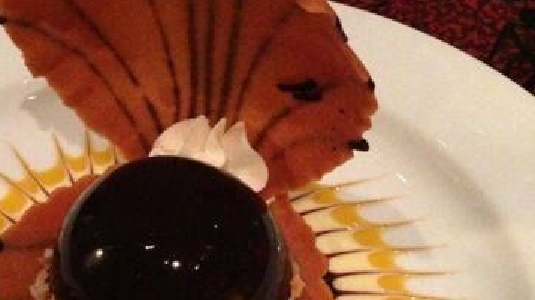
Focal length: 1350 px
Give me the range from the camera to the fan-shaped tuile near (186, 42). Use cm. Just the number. 39.3
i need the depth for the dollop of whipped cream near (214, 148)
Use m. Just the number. 0.396
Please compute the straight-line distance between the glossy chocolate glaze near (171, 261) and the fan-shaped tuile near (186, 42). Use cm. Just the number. 7.3
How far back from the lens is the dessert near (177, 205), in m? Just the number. 0.364
